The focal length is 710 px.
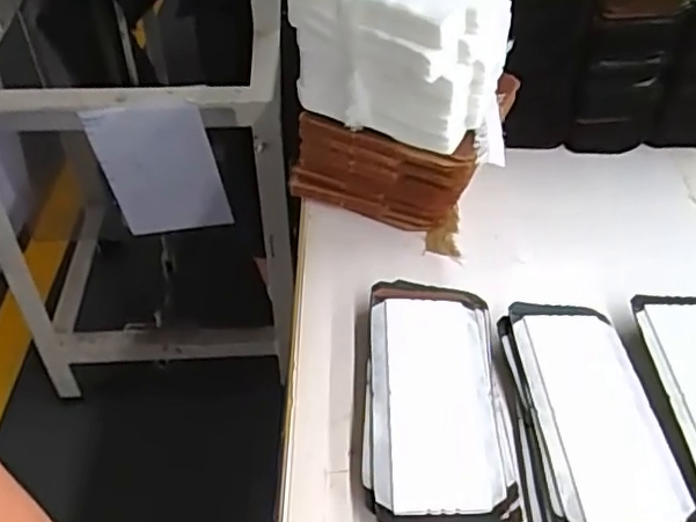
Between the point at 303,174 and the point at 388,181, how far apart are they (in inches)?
2.93

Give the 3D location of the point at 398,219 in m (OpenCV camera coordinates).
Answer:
(0.041, -0.033, 0.566)

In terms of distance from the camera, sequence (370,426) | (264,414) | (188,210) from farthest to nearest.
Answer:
(264,414)
(188,210)
(370,426)

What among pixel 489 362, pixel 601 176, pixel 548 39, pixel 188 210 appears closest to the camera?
pixel 489 362

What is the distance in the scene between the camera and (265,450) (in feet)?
4.196

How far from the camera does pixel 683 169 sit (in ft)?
2.031

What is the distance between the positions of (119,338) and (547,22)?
2.964ft

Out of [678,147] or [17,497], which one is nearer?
[17,497]

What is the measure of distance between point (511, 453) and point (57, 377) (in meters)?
1.024

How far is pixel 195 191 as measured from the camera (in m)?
0.966

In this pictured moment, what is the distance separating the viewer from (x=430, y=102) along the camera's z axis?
1.510ft

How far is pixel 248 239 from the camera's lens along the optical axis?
3.972 ft

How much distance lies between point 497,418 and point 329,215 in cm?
22.3

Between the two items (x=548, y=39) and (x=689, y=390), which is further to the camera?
(x=548, y=39)

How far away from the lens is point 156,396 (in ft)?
4.139

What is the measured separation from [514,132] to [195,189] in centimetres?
49.0

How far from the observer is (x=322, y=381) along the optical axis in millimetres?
461

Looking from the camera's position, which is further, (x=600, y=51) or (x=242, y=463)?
(x=242, y=463)

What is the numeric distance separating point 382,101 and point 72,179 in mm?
1003

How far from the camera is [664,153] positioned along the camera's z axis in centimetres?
64.4

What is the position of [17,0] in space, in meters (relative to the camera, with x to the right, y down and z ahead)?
(-0.503, -0.399, 1.100)

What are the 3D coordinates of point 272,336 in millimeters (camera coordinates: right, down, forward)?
(-127, 128, 1211)

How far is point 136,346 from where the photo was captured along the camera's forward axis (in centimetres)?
120.3
